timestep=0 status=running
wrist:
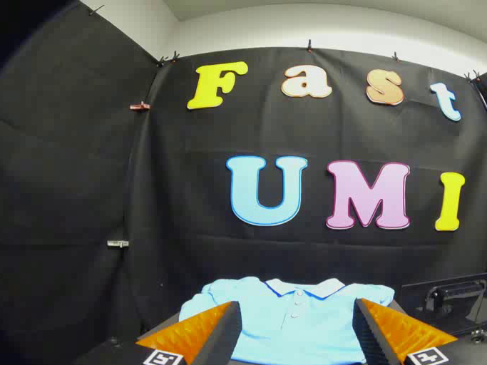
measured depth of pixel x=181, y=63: 115.9 cm.
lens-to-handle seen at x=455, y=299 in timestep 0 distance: 31.6 cm.
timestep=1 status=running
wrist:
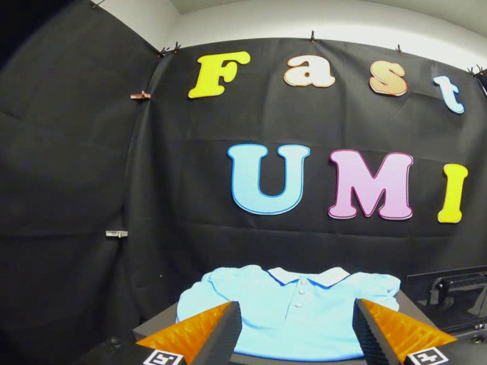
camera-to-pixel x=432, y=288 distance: 35.4 cm.
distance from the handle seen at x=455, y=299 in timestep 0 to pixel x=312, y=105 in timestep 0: 98.0 cm.
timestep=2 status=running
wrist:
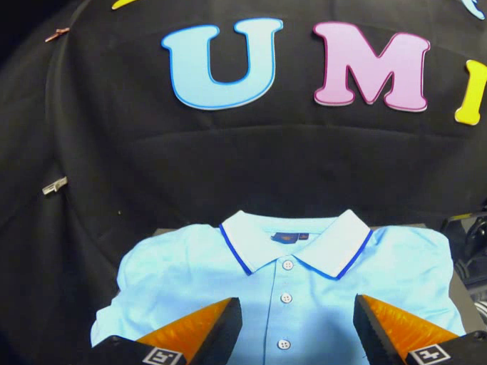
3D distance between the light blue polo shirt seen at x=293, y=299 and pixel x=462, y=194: 97.2 cm.
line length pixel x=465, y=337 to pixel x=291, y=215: 75.2 cm.
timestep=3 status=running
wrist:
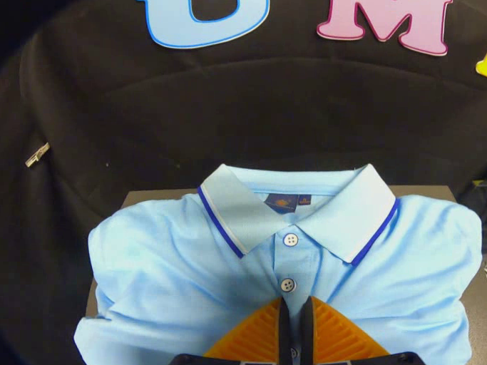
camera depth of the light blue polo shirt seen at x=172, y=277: 15.5 cm.
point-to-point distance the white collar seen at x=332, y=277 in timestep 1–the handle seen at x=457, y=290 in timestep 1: 35.6 cm.
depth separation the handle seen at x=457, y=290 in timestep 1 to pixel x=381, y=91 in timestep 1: 54.7 cm.
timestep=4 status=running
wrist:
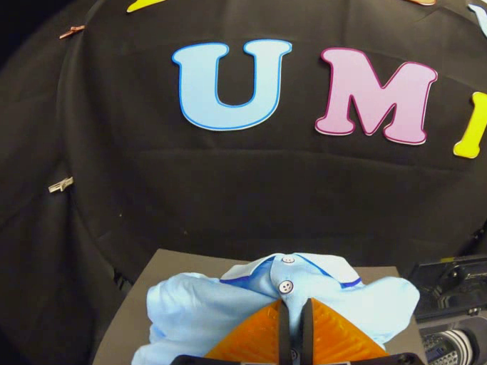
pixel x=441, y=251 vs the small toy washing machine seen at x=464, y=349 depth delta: 50.0 cm.
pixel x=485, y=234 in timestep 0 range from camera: 63.8 cm.
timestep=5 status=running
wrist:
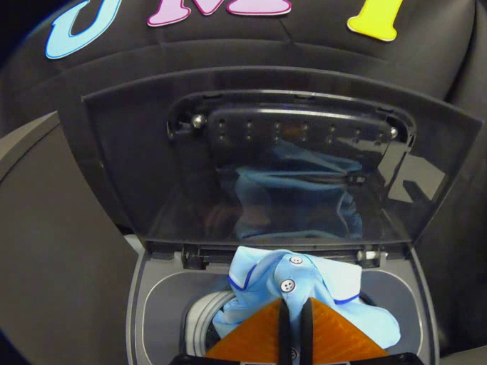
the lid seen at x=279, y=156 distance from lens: 19.5 cm.
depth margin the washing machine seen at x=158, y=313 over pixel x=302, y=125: 6.8 cm.
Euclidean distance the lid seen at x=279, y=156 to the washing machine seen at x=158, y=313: 26.2 cm.
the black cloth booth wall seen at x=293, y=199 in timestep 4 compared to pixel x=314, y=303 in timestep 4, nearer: Pixel x=314, y=303 in timestep 4.
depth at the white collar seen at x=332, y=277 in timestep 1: 36.8 cm.
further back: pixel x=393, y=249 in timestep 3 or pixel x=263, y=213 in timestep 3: Pixel x=263, y=213 in timestep 3.
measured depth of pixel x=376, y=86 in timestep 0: 90.9 cm.
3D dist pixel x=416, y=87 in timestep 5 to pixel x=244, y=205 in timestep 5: 68.9 cm.
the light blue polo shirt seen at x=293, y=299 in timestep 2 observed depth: 16.2 cm.
